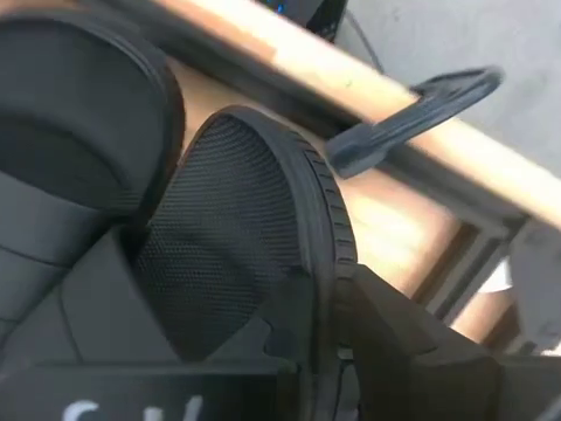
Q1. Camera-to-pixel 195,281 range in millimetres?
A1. 135 millimetres

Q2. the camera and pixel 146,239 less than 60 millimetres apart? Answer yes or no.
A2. No

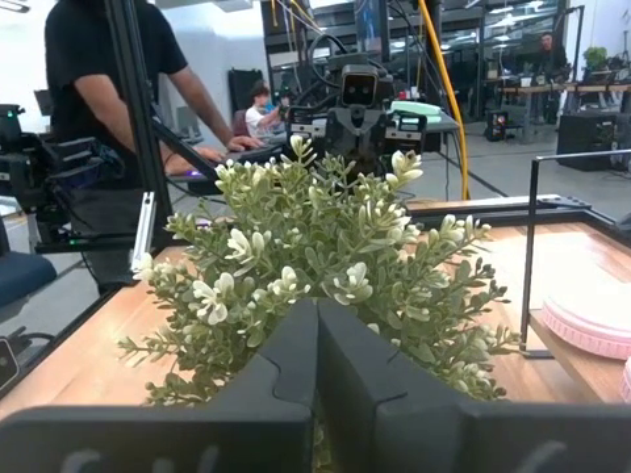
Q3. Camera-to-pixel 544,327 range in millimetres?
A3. 356 millimetres

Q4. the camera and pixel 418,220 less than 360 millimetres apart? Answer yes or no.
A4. No

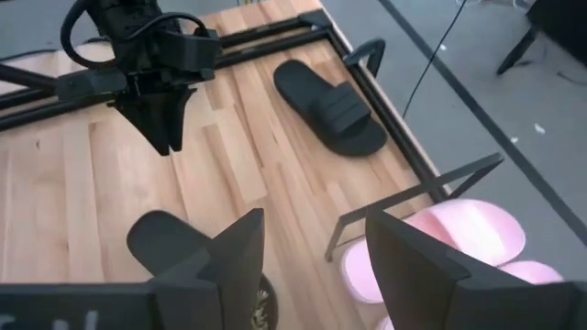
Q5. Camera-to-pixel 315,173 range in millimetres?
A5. 520 millimetres

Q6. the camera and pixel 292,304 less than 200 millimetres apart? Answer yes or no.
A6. No

